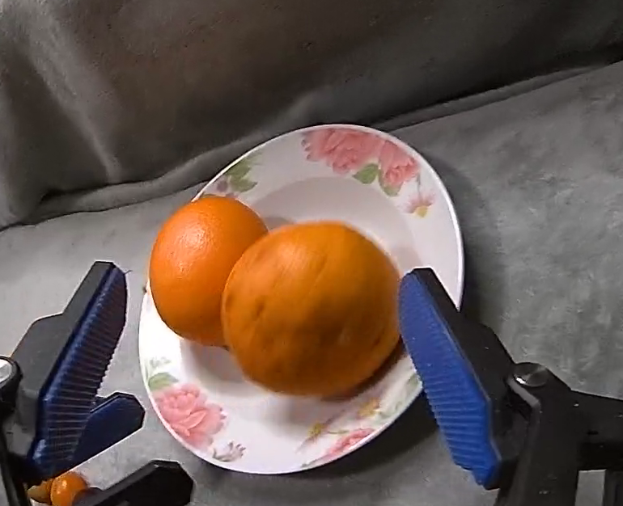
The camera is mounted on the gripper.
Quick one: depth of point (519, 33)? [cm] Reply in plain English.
Looks like 21.6 cm.

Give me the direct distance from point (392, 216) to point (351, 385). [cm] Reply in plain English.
Close to 8.2 cm.

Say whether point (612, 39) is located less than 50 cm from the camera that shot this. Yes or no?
Yes

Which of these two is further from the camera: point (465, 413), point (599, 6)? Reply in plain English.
Point (599, 6) is further away.

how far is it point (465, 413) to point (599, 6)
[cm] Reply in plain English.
Approximately 21.1 cm.

